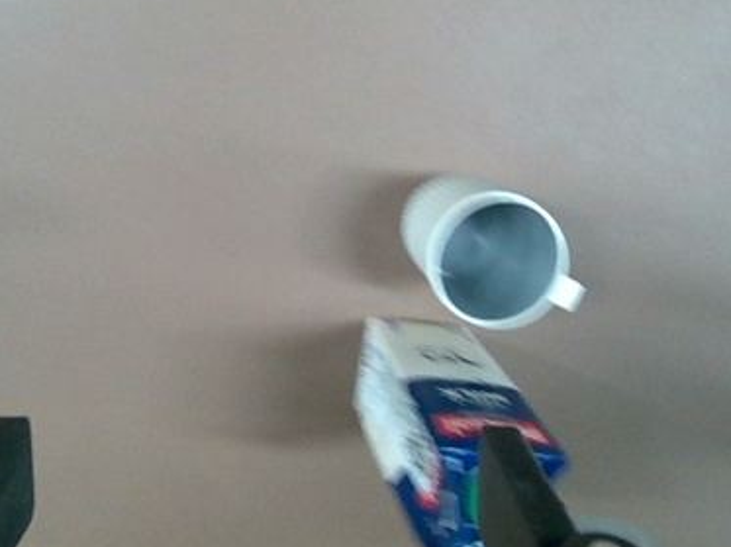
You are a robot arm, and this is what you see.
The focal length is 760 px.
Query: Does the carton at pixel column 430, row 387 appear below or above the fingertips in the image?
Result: above
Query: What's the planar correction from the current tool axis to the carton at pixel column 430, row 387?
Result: right: 3.2in / down: 3.2in
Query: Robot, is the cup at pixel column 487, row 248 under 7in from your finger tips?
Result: no
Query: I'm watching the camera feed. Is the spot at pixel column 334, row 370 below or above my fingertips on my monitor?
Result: above
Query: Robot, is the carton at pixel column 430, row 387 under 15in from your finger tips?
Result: yes
